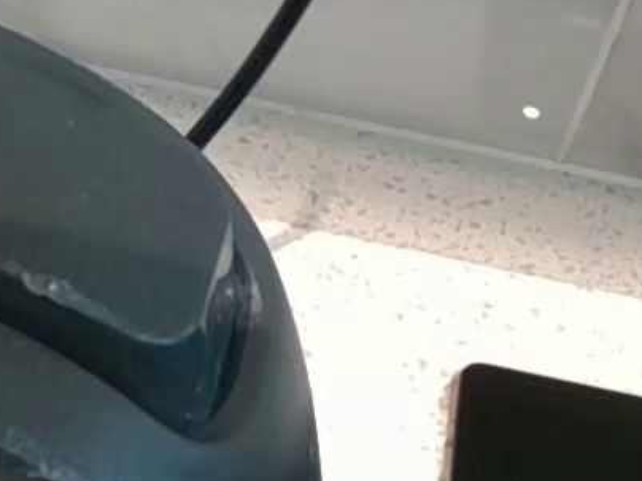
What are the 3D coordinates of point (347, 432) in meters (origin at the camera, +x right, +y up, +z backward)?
(0.009, -0.070, -0.370)

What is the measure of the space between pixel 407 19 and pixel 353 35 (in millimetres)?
19

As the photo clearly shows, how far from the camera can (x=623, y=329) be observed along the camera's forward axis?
41.7 centimetres

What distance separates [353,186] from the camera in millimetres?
401

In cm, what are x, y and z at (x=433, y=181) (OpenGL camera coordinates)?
(4.2, 2.1, -39.8)

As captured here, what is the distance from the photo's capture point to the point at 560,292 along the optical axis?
42.0 centimetres

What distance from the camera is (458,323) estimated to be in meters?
0.41

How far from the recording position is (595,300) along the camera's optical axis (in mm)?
419

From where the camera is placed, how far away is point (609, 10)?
34.7 centimetres

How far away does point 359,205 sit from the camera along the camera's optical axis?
1.331 feet

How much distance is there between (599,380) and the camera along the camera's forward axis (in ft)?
1.32

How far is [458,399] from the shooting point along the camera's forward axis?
38.5cm

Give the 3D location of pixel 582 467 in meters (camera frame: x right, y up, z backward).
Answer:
(0.096, -0.083, -0.372)
